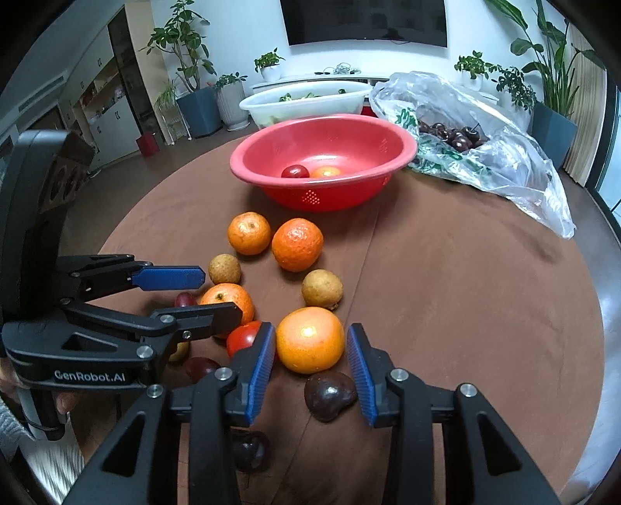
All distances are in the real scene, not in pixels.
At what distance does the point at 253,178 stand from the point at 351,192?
8.2 cm

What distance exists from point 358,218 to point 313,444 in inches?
7.45

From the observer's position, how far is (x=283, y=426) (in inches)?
4.63

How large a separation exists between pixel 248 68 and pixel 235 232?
7.578ft

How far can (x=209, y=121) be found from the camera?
192.1 centimetres

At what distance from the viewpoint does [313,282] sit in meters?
0.153

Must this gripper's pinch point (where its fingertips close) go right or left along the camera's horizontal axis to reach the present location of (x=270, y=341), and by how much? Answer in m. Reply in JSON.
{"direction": "left", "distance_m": 0.020}

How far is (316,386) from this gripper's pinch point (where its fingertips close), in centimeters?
2.9

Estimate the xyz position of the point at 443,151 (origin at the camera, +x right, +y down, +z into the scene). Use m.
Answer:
(0.145, -0.129, 0.211)

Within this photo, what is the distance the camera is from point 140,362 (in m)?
0.067

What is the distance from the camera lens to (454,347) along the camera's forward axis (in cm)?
13.1

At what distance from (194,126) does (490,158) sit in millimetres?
2650

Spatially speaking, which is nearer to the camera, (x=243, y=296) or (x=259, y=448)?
(x=259, y=448)

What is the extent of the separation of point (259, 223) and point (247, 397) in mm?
151

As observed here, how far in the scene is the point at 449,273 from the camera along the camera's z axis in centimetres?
16.8

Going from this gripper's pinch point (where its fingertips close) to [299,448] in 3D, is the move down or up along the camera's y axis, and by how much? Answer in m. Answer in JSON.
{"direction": "down", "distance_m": 0.066}

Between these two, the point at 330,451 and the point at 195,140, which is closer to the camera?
the point at 330,451

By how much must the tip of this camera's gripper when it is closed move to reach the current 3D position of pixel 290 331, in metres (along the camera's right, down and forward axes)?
(-0.012, -0.003, -0.006)

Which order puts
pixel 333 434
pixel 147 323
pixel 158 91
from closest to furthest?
pixel 147 323 < pixel 333 434 < pixel 158 91

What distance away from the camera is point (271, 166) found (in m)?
0.274

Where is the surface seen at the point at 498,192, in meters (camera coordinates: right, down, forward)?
(0.193, -0.079, 0.181)

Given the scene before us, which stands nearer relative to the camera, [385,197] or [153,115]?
[385,197]

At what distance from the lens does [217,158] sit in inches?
14.88

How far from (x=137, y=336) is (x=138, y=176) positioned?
103.14 inches

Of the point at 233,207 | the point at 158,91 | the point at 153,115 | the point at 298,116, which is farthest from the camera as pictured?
the point at 153,115

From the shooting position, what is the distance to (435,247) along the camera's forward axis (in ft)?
0.609

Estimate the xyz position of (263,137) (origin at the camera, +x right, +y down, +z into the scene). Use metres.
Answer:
(-0.060, -0.165, 0.263)
